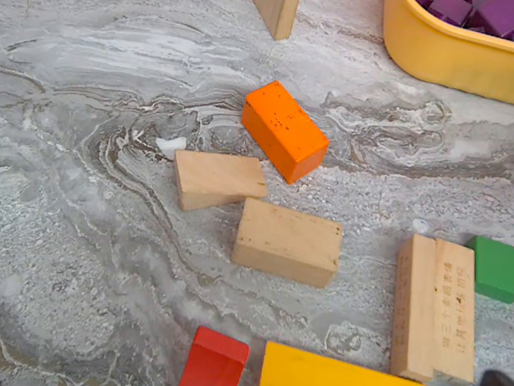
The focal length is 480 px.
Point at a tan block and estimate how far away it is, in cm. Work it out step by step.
Pixel: (287, 244)
Edges: (238, 229), (338, 258)
Size in the image = sqrt((338 - 238)**2 + (258 - 229)**2) = 104 px
True size ~ 6.0 cm
Distance = focal length * true size / size in the image = 480 * 6.0 / 104 = 27.7 cm
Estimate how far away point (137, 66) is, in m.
0.372
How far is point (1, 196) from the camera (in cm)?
30.0
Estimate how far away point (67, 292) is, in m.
0.273
